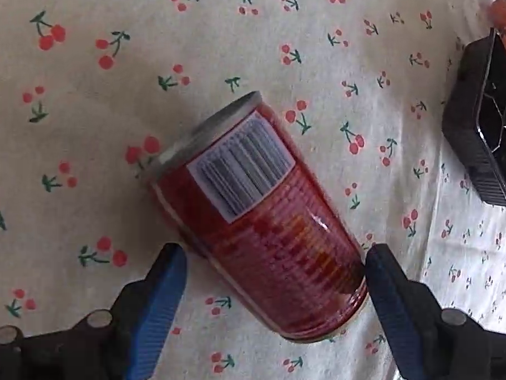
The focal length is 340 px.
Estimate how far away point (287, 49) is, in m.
0.163
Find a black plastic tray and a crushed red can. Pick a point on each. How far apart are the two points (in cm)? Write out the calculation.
Black plastic tray: pixel (488, 119), depth ≈ 23.5 cm
Crushed red can: pixel (241, 194), depth ≈ 9.4 cm
Offset in the image plane ≈ 18.6 cm
Depth offset = 23.5 - 9.4 = 14.1 cm
Straight-line distance = sqrt(offset in the image plane^2 + depth offset^2) = sqrt(18.6^2 + 14.1^2) = 23.3 cm
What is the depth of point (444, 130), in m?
0.215
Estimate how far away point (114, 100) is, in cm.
12.1
